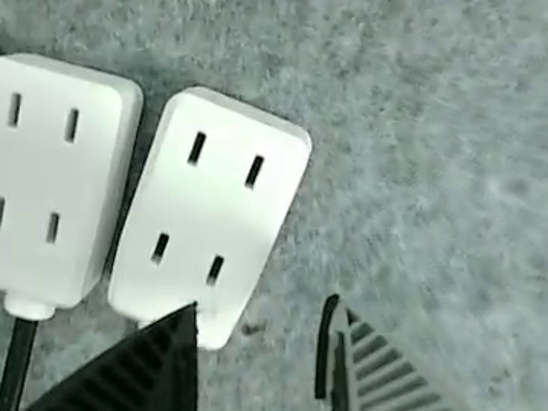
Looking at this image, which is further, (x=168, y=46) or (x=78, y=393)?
(x=168, y=46)

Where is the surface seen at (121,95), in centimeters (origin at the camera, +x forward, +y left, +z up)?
(13.3, 2.9, 2.1)

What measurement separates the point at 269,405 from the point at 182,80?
0.256 ft

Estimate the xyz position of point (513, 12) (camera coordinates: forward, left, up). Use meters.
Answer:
(0.137, -0.045, 0.036)

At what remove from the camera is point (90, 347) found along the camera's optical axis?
0.164m

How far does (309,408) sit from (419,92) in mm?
76

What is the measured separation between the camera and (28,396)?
169 mm

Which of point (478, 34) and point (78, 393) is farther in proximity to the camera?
point (478, 34)

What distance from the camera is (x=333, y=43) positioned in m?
0.139

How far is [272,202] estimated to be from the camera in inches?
5.34

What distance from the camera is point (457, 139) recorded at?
0.144 m

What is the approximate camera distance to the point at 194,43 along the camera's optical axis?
0.140 metres

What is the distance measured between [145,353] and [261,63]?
2.47 inches

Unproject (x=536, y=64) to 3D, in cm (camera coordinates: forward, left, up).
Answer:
(13.9, -5.0, 2.7)

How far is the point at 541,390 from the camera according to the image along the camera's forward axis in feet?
0.512

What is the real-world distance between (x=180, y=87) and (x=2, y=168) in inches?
1.57

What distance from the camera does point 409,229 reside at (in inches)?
5.89

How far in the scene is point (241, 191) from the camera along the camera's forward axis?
135mm

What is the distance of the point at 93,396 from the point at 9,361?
0.232 ft

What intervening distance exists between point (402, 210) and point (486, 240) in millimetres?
18
